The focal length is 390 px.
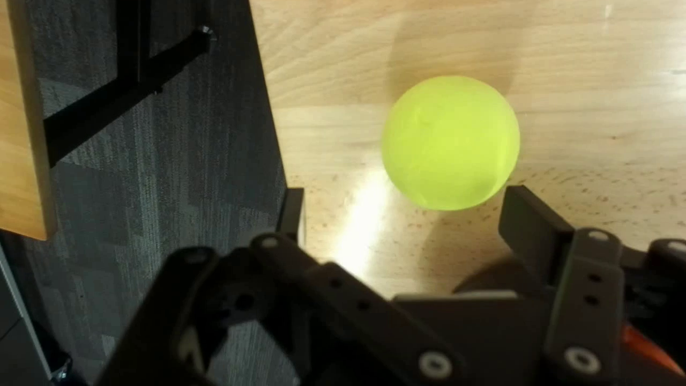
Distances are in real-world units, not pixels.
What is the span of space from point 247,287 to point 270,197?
1135 millimetres

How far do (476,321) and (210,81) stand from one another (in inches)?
43.39

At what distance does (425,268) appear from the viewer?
256mm

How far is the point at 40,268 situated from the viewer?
5.129 ft

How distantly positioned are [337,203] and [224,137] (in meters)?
0.982

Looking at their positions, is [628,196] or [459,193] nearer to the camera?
[459,193]

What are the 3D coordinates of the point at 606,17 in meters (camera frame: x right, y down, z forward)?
(0.114, -0.077, 0.171)

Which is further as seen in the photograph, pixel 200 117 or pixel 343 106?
pixel 200 117

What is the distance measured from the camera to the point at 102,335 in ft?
5.640

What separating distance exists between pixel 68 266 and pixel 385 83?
69.03 inches

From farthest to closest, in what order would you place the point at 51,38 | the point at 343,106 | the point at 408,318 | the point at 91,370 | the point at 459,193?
the point at 91,370
the point at 51,38
the point at 343,106
the point at 459,193
the point at 408,318

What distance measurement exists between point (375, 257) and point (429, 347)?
186mm

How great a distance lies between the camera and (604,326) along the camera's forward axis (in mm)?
76

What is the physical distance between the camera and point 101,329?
1699 millimetres

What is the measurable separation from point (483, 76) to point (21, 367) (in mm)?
2089

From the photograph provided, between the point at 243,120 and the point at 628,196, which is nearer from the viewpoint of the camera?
the point at 628,196

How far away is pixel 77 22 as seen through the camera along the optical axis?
1024 mm

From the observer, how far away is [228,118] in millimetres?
1111

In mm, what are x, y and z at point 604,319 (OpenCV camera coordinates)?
(52, 25, 78)

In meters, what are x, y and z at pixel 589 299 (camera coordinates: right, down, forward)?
(0.053, 0.023, 0.085)

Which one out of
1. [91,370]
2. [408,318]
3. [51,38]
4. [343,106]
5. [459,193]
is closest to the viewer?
[408,318]

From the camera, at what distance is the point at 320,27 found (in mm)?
189

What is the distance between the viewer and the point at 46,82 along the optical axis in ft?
3.693
